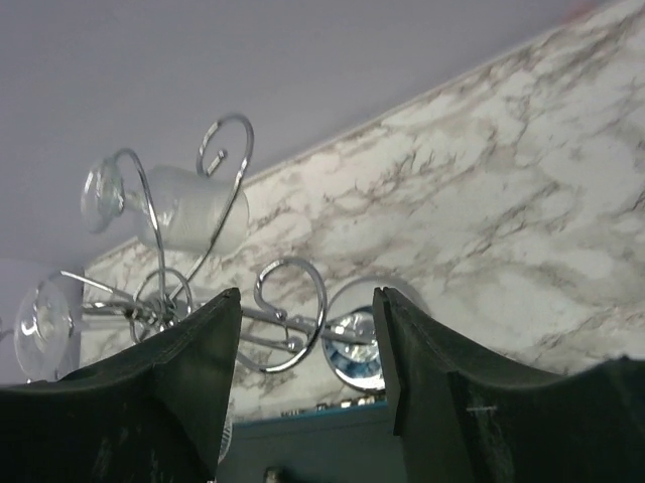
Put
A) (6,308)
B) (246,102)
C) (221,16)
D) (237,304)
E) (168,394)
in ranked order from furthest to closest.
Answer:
(6,308) > (246,102) > (221,16) > (237,304) > (168,394)

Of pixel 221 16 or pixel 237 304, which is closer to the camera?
pixel 237 304

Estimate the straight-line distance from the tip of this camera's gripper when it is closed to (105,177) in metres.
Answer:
0.213

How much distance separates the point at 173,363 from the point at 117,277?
2.807 feet

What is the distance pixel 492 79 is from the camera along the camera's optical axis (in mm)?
508

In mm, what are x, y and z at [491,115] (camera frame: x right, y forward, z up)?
(210, 497, 164)

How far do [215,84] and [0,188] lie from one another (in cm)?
41.4

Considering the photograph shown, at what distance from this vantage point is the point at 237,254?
2.188ft

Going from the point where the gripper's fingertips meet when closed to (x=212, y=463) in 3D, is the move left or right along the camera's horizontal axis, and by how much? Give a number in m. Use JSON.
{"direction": "left", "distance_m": 0.026}

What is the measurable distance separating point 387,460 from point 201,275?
0.439m

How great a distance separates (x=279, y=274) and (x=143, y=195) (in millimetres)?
346

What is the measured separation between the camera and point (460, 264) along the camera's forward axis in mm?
474

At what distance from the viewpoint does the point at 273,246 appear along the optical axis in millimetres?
631

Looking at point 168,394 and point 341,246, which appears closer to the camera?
point 168,394

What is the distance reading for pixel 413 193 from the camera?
1.730 feet

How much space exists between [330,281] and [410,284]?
0.119 m

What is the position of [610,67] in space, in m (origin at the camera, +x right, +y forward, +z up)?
(0.320, 0.439, 0.199)

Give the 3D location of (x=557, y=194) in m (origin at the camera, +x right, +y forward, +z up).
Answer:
(0.259, 0.436, 0.055)

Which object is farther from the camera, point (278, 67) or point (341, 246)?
point (341, 246)

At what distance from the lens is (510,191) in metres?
0.463

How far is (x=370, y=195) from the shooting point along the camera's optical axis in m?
0.561

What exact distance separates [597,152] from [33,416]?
20.36 inches

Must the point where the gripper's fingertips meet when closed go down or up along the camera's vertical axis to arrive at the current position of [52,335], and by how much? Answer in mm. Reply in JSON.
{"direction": "down", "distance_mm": 44}

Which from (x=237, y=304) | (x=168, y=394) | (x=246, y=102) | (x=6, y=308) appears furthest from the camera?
(x=6, y=308)

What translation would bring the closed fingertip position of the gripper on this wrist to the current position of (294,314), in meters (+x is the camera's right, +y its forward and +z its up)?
(-0.039, 0.429, -0.083)

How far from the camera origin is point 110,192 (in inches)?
11.03

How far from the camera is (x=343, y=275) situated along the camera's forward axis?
0.553 meters
